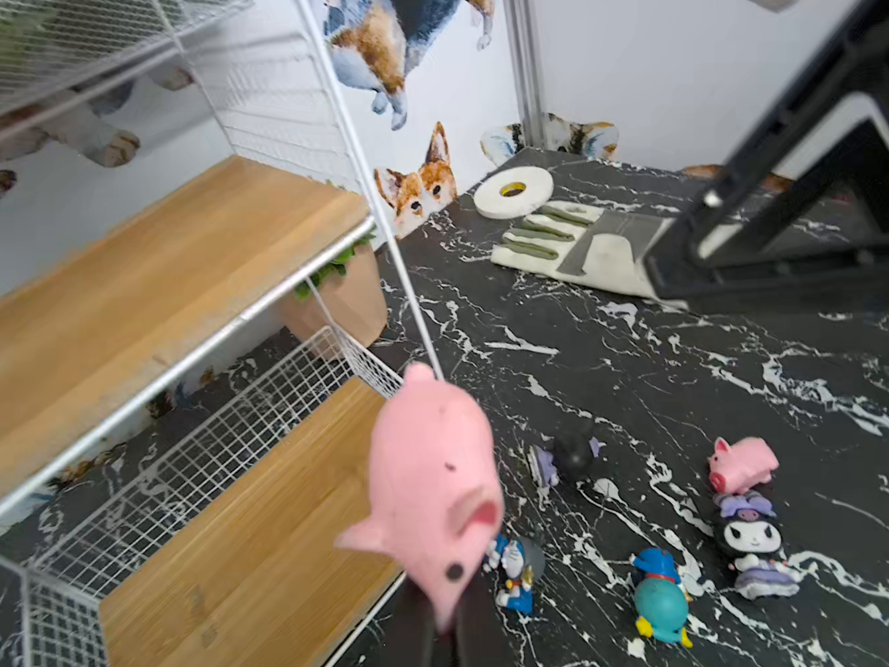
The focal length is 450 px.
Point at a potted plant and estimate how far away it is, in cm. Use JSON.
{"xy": [355, 314], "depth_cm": 48.0}
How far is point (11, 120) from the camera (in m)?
0.406
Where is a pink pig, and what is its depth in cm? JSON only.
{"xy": [435, 519], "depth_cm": 9.1}
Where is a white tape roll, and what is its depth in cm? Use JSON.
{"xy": [515, 190], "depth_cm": 68.9}
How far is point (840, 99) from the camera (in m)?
0.096
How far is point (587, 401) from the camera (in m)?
0.405
